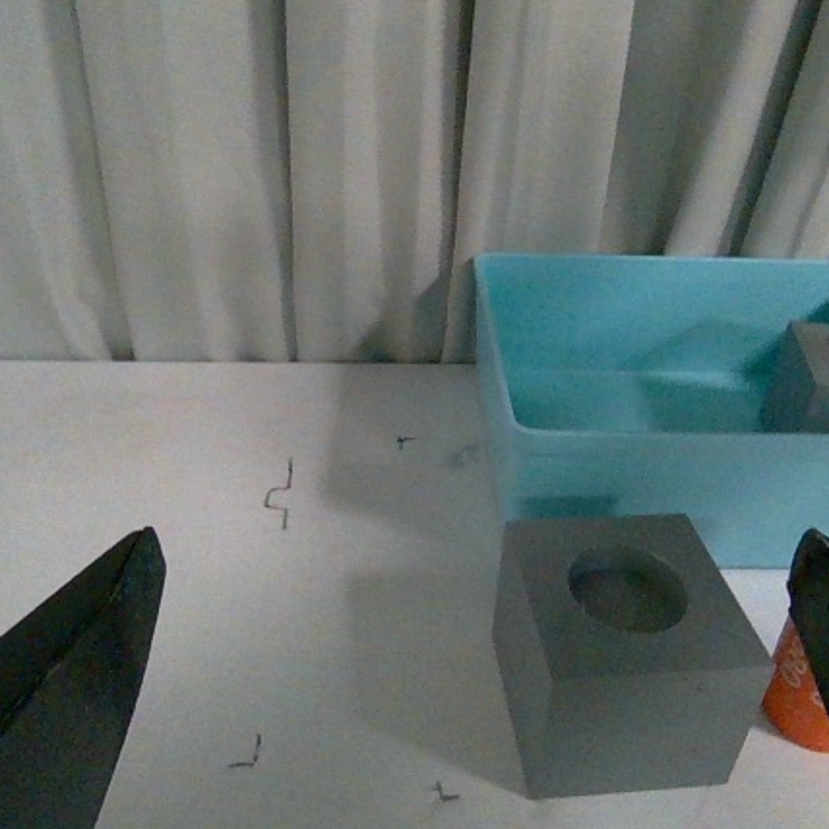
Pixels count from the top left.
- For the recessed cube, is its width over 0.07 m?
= Yep
